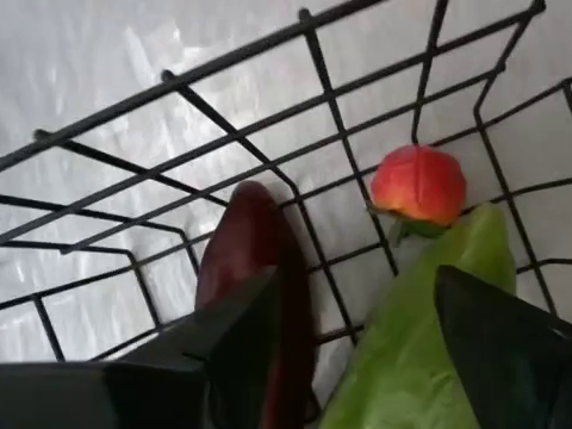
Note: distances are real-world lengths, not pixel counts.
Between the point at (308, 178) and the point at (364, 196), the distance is 0.9in.
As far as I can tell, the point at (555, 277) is 5.4in from the camera.
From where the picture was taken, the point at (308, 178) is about 6.0in away.
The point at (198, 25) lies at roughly 6.2in from the camera.
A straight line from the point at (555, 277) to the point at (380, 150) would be 3.3in long.
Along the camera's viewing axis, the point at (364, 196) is 5.9in out.
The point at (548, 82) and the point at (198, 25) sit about 5.4in from each other.
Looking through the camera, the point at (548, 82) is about 5.4in away.
